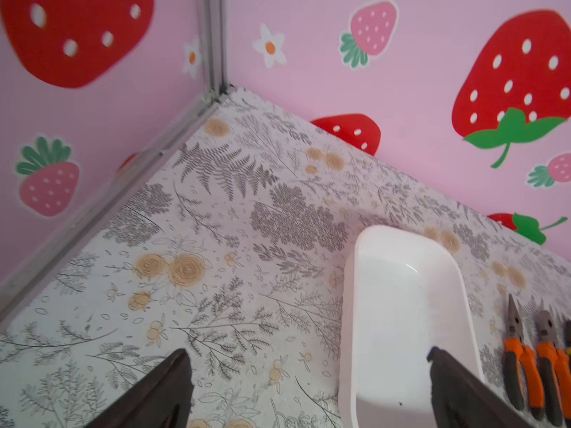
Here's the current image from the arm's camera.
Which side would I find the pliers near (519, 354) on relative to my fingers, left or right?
right
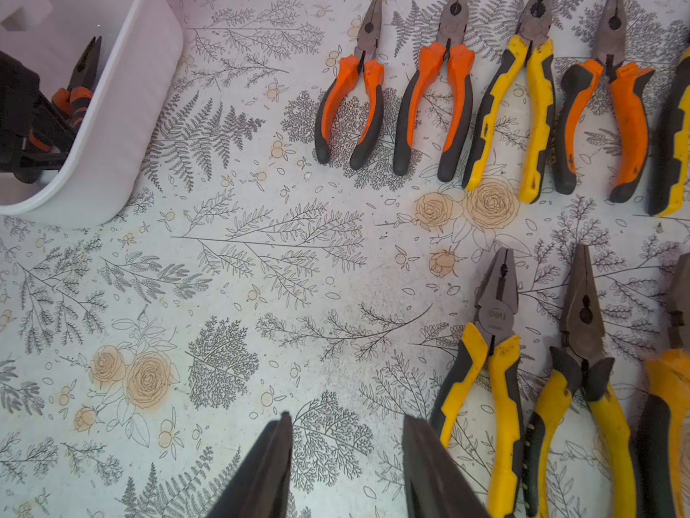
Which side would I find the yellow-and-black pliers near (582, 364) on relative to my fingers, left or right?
right
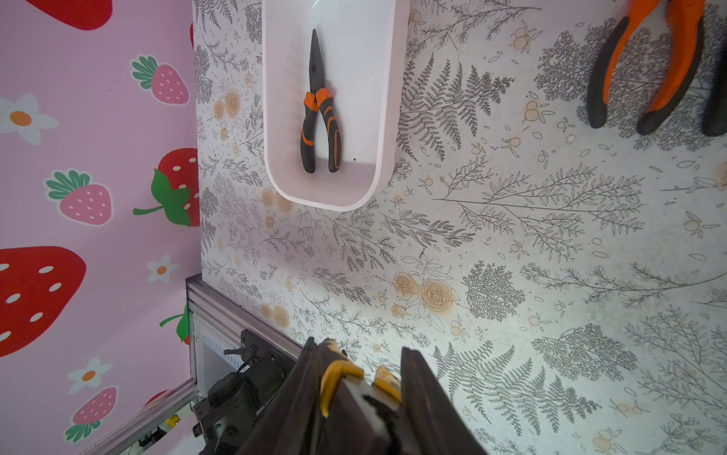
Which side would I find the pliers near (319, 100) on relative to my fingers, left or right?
left
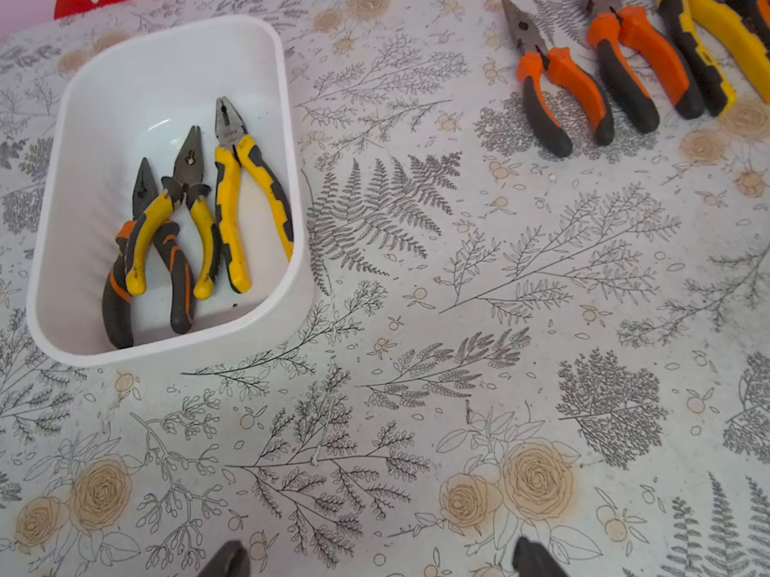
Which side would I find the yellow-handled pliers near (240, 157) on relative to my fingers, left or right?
left
